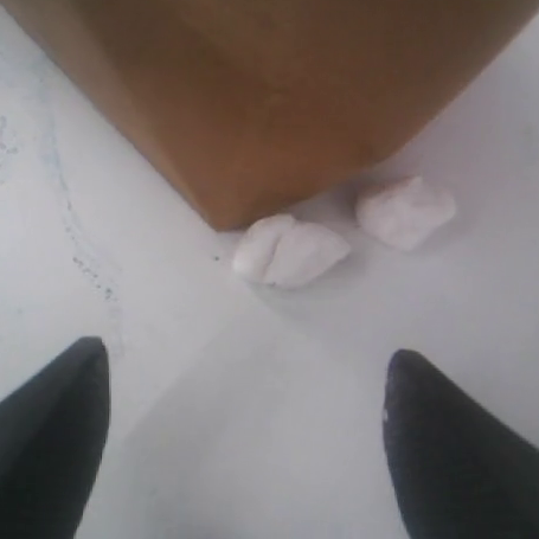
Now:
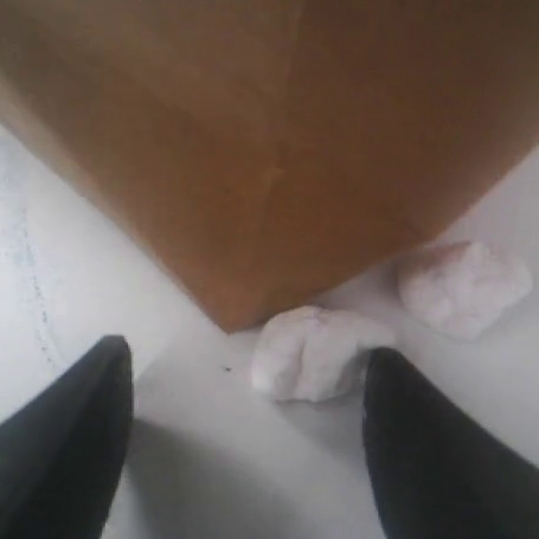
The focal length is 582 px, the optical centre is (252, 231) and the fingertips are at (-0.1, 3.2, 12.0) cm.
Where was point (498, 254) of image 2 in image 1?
[430, 184]
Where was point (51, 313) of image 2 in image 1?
[74, 203]
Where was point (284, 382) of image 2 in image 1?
[263, 269]
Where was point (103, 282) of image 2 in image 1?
[116, 184]
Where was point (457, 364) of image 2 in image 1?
[396, 266]
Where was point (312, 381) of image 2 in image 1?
[284, 270]
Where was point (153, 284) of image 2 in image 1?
[155, 188]
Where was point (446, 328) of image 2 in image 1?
[389, 240]
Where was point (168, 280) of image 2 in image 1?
[169, 185]
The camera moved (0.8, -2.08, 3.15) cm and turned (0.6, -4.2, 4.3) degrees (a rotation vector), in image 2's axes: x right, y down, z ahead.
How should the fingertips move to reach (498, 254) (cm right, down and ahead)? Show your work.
Match in image 1: (430, 184)
Lens distortion: small
Corrected for the turn = (430, 184) rotated by (-0.6, 4.2, -4.3) degrees = (474, 174)
Shift in y = 174 − 254 = -80 px
Pixels from centre = 174 − 231 = -57 px
Depth = (focal length × move down − pixels from centre × move ahead) ÷ shift = (582 × (-2.08) − (-57) × 3.15) ÷ (-80) = (-1210.56 − (-179.55)) ÷ (-80) = -1031.01 ÷ (-80) = 12.9 cm
Right of the camera = (x − centre x) × depth ÷ focal length = (498 − 252) × 12.9 ÷ 582 = 5.5 cm
Down from the camera = (y − centre y) × depth ÷ focal length = (254 − 231) × 12.9 ÷ 582 = 0.5 cm
Offset = (right, down, depth) − fingertips = (5.5, 0.5, 12.9) − (-0.1, 3.2, 12.0) = (5.6, -2.7, 0.9) cm
Would the fingertips close on that exact spot? no
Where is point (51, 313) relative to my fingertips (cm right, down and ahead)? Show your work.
Match in image 1: (74, 203)
Lens distortion: small
Corrected for the turn = (74, 203) rotated by (-0.6, 4.2, -4.3) degrees = (118, 221)
Shift in y = 221 − 313 = -92 px
Pixels from centre = 221 − 231 = -10 px
Depth = (focal length × move down − pixels from centre × move ahead) ÷ shift = (582 × (-2.08) − (-10) × 3.15) ÷ (-92) = (-1210.56 − (-31.5)) ÷ (-92) = -1179.06 ÷ (-92) = 12.8 cm
Right of the camera = (x − centre x) × depth ÷ focal length = (51 − 252) × 12.8 ÷ 582 = -4.4 cm
Down from the camera = (y − centre y) × depth ÷ focal length = (313 − 231) × 12.8 ÷ 582 = 1.8 cm
Offset = (right, down, depth) − fingertips = (-4.4, 1.8, 12.8) − (-0.1, 3.2, 12.0) = (-4.3, -1.4, 0.8) cm
Would the fingertips close on that exact spot? maybe
